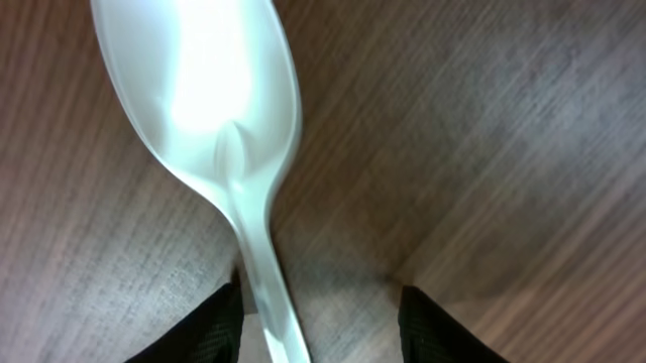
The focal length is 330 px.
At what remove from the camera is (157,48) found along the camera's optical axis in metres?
0.077

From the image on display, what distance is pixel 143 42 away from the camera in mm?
76

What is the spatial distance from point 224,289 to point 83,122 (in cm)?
5.5

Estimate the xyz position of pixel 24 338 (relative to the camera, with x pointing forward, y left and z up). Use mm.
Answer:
(98, 89, -48)

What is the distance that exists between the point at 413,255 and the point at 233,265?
0.052m

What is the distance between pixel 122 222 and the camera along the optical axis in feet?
0.292

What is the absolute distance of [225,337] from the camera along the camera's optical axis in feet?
0.259

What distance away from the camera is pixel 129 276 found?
94mm

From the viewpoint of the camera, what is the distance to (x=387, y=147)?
0.085 meters

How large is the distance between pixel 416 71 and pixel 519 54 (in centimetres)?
2.6

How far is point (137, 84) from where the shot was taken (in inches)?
3.10

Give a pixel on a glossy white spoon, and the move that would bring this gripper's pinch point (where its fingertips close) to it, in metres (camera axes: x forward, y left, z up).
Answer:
(216, 111), offset (-0.014, 0.026, 0.052)

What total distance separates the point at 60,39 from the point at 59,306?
75 millimetres

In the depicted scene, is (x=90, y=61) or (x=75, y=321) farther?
(x=75, y=321)

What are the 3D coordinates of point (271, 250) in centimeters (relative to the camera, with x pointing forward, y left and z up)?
(9.2, 1.4, -2.0)

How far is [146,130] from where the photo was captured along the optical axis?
82 millimetres

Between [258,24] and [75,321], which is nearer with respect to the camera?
[258,24]
